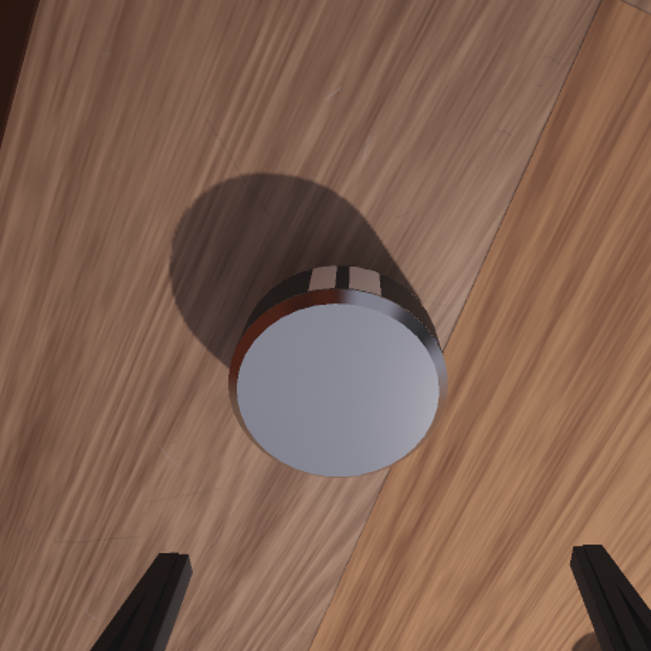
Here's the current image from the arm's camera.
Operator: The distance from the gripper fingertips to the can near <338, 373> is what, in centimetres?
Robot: roughly 12.3 cm
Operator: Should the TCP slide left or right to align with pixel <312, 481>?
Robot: left
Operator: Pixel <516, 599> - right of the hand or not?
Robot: yep
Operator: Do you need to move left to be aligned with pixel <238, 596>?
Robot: yep
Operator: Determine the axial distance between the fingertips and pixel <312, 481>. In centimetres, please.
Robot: roughly 15.1 cm
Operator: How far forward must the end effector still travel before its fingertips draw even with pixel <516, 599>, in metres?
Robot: roughly 0.152 m
